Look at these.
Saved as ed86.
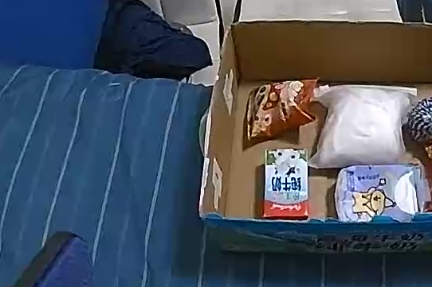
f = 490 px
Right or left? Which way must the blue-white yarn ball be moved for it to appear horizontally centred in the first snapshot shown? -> left
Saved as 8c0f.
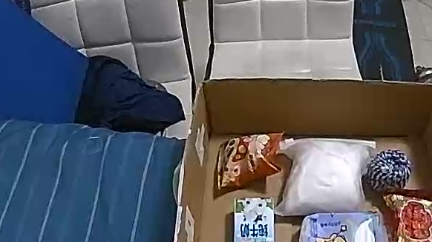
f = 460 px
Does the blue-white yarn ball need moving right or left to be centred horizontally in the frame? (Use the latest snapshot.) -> left
